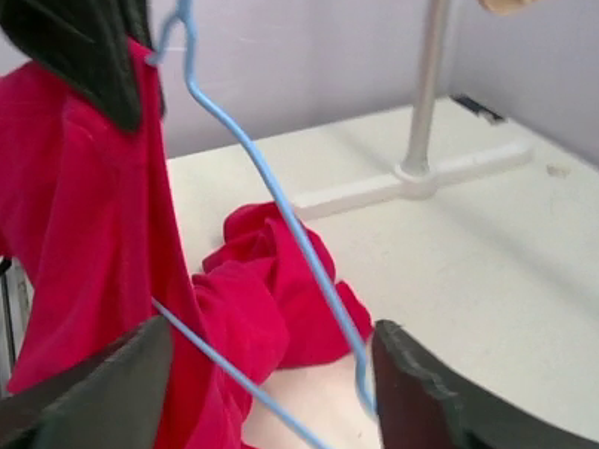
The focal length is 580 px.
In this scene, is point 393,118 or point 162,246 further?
point 393,118

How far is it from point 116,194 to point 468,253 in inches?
18.37

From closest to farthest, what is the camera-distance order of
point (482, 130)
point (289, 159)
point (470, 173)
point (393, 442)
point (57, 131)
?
point (393, 442) < point (57, 131) < point (470, 173) < point (289, 159) < point (482, 130)

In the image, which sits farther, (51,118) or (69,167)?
(51,118)

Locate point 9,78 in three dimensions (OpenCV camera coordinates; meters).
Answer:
(-0.152, -0.077, 0.309)

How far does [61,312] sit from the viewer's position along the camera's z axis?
0.284 metres

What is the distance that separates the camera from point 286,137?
881 millimetres

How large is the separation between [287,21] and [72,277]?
64.9cm

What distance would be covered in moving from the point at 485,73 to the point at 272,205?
0.545 m

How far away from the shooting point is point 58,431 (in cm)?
7.9

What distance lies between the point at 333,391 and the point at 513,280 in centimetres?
24.4

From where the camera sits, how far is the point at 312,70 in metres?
0.899

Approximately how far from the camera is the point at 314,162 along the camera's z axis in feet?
2.675

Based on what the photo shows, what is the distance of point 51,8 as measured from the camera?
0.255 meters

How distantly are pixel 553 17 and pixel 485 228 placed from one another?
13.71 inches

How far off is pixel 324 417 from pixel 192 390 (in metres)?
0.201

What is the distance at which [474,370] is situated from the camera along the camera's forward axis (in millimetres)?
507

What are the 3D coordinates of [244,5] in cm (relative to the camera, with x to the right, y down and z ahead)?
(-7.4, -29.4, 80.4)

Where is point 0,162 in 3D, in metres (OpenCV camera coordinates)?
(-0.161, -0.033, 0.314)

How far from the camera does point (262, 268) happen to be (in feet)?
1.625

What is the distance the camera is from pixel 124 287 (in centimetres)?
27.6

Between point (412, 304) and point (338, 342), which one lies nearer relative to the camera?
point (338, 342)

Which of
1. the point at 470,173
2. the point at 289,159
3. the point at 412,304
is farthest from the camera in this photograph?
the point at 289,159
